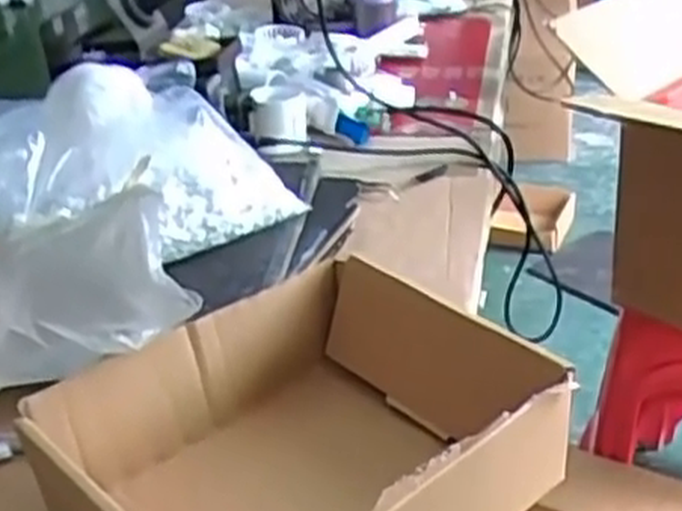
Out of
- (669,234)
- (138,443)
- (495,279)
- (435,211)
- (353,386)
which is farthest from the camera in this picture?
(495,279)

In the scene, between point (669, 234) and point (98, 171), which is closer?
point (98, 171)

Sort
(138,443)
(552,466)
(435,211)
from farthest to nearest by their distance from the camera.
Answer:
(435,211)
(138,443)
(552,466)

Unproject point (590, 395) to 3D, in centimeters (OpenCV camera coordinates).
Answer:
(44.6, 25.1, 163.9)

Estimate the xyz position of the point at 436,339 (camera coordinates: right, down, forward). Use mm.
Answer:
(51, 45, 489)

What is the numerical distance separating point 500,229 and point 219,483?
1.601 meters

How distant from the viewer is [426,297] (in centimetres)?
50.6

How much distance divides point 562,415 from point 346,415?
0.145 m

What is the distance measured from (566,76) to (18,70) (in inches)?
31.85

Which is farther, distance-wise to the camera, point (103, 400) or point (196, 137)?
point (196, 137)

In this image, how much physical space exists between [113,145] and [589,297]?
149.7 centimetres

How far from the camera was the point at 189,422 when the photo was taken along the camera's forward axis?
51.8cm

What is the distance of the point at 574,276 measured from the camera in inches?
77.83

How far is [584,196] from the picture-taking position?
2284mm

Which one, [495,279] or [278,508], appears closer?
[278,508]

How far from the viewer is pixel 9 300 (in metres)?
0.476

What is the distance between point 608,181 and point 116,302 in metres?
2.071

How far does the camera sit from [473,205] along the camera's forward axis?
29.98 inches

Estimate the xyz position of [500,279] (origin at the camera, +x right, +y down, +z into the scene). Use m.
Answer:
(0.360, 0.055, 2.086)

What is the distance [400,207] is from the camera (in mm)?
773

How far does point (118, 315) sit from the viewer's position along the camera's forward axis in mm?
464

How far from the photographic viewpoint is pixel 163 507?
0.478 meters

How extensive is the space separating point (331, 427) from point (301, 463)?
0.032 meters
